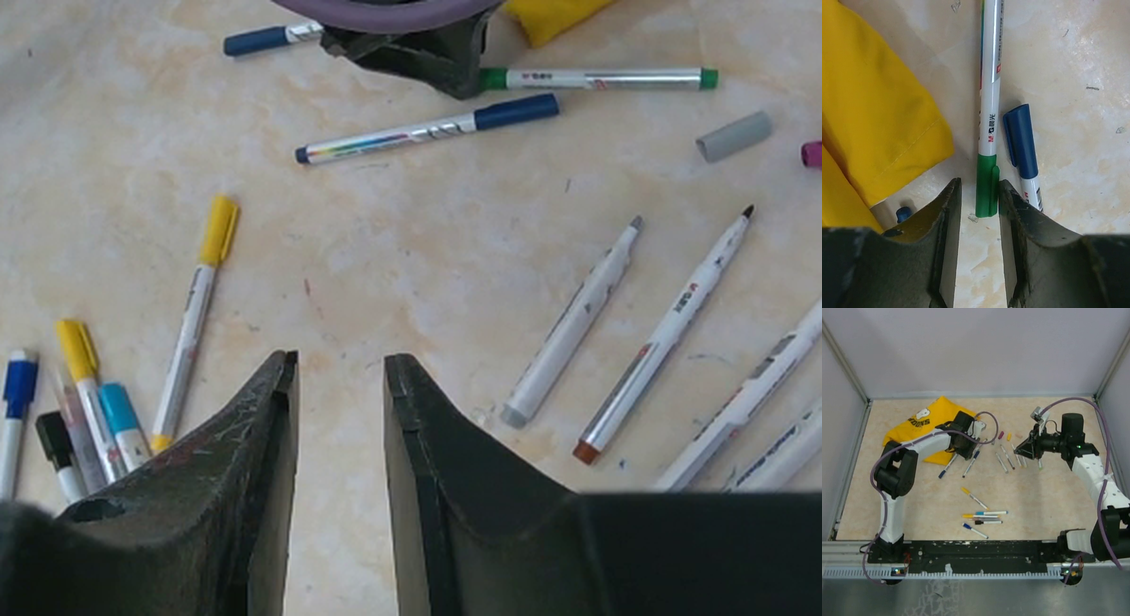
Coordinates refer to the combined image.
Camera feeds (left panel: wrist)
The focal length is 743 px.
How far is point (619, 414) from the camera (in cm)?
31.1
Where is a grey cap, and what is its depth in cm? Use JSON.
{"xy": [735, 137], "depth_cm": 33.4}
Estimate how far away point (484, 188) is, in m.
0.376
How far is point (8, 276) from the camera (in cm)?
46.0
